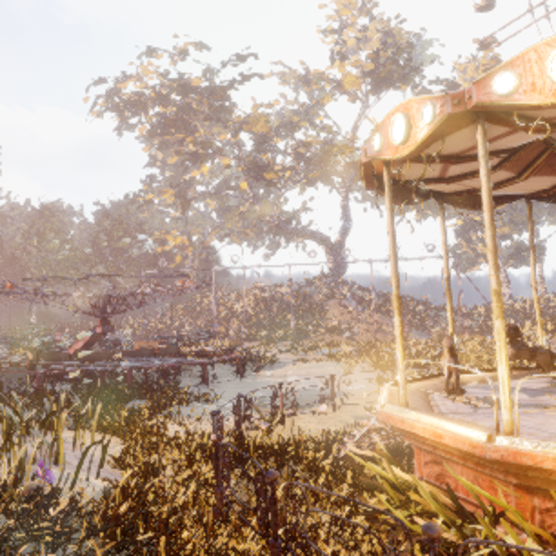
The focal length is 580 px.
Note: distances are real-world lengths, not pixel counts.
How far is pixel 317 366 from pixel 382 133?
19507 millimetres

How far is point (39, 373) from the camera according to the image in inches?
731

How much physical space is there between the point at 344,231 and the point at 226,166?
15912mm

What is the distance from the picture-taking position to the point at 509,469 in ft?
20.4

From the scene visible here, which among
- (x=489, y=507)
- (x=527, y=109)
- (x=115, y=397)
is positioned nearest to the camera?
(x=527, y=109)

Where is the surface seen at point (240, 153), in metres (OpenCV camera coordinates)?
(-3.99, -12.42, 57.10)

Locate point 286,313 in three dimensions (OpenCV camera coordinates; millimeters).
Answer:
(334, 2980, 51814)

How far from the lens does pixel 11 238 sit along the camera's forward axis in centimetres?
7425

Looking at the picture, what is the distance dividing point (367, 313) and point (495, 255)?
45.1 metres

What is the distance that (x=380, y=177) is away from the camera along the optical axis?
10155 mm

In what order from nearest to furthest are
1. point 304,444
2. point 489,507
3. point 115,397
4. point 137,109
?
point 489,507
point 304,444
point 115,397
point 137,109

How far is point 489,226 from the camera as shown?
21.1ft

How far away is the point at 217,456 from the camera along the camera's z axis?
27.2 feet

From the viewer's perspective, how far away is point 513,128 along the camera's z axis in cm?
698

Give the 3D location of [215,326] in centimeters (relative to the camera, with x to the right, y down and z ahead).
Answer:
(-523, 372, 4594)

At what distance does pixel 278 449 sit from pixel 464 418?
436 centimetres

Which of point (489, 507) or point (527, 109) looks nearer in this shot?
point (527, 109)

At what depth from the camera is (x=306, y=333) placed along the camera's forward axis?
50330 millimetres

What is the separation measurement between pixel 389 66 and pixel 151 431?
54.9 m

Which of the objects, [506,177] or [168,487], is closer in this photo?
[168,487]

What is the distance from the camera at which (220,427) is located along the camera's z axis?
10686mm

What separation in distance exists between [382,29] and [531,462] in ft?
209
